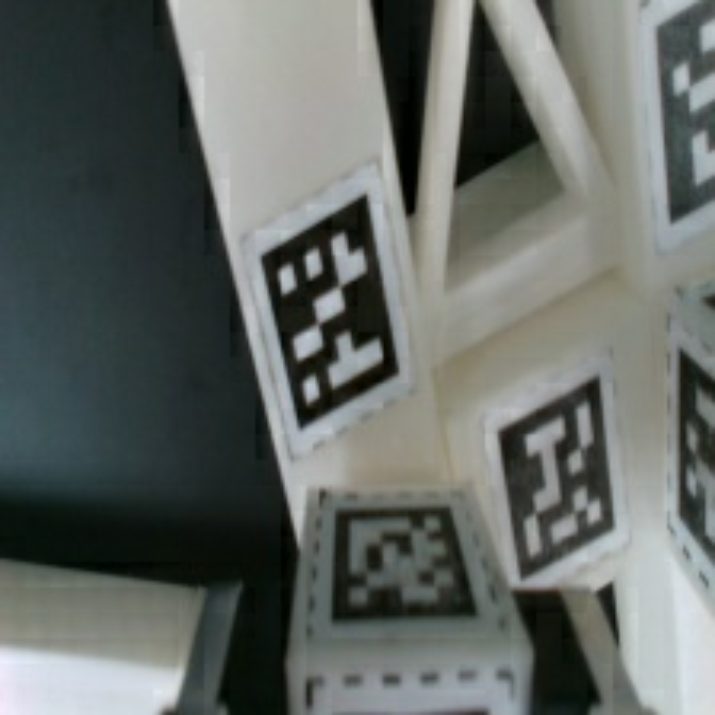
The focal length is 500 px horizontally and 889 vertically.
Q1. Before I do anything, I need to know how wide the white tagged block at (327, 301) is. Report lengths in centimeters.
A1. About 2.6 cm

